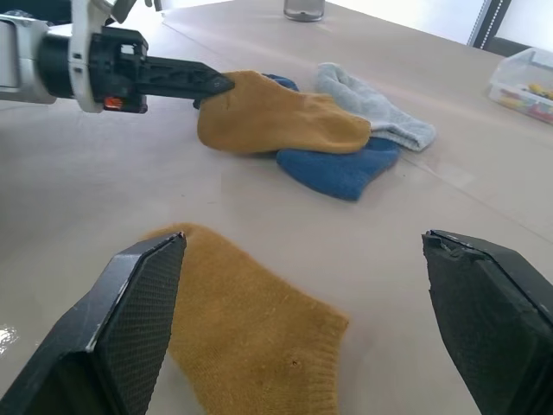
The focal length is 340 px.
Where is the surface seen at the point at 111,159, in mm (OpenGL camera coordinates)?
(-148, 45, -312)

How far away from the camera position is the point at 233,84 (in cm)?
29.8

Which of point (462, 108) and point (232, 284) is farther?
point (462, 108)

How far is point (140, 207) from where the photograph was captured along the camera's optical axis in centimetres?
26.8

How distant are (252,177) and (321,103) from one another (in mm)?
109

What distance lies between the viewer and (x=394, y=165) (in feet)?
1.053

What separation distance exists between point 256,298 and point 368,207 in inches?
5.11

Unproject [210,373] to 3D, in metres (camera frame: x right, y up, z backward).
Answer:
(-0.030, -0.082, -0.168)

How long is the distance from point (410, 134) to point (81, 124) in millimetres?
335

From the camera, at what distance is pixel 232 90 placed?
11.81 inches

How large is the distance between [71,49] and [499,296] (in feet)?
0.950

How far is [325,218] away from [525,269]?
0.198 m

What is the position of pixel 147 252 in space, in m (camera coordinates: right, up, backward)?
(-0.029, -0.010, -0.079)

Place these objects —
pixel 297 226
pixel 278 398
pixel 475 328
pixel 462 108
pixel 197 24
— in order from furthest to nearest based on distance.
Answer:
pixel 197 24 > pixel 462 108 > pixel 297 226 > pixel 278 398 > pixel 475 328

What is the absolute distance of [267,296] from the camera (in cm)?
20.2

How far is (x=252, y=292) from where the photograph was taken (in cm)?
20.3

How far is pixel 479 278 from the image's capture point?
0.071m

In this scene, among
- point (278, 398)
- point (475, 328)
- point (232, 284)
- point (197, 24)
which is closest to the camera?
point (475, 328)

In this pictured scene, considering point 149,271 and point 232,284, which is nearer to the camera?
point 149,271

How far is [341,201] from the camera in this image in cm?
28.1

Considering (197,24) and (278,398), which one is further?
(197,24)

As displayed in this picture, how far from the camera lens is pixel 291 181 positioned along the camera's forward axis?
0.299 metres

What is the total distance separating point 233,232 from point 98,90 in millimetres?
153
